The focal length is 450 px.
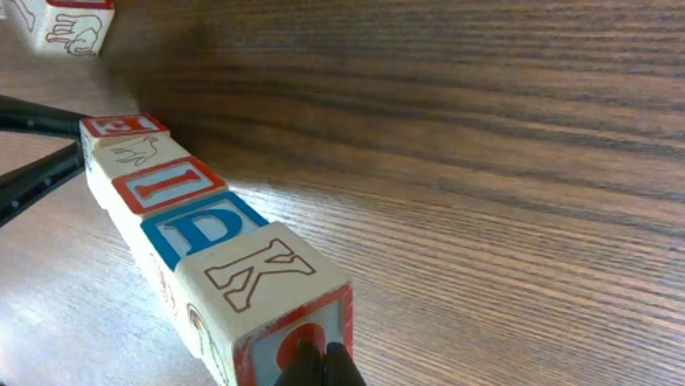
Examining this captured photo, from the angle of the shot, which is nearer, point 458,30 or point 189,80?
point 458,30

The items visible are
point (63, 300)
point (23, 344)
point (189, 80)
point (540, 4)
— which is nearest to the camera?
point (540, 4)

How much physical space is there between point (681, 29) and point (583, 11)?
20 mm

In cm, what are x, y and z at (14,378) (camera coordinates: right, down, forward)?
(-34.8, 19.7, 44.4)

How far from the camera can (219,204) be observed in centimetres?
13.0

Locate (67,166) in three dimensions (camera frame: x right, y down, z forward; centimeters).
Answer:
(-12.0, -1.2, 18.6)

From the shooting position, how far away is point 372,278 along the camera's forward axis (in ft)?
0.53

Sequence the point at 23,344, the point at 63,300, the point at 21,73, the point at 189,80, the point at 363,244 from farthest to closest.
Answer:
the point at 23,344
the point at 63,300
the point at 21,73
the point at 189,80
the point at 363,244

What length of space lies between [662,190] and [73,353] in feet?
1.28

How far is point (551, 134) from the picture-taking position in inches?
4.62

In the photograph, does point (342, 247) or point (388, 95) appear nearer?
point (388, 95)

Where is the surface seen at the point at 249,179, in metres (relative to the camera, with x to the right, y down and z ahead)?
(-0.038, -0.005, 0.178)

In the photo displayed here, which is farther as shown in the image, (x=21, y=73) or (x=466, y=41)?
(x=21, y=73)

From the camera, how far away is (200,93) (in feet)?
0.59

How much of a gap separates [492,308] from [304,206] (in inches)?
2.92

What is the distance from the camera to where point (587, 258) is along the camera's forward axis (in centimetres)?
12.1

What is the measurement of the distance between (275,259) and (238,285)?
1.2cm

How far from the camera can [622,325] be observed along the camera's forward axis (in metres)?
0.12

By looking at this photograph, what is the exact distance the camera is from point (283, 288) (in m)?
0.10

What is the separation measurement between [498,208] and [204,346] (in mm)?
88

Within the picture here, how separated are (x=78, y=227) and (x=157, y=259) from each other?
198 millimetres

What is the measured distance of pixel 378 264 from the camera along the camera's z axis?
0.16 m

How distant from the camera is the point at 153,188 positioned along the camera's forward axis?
13.9 centimetres
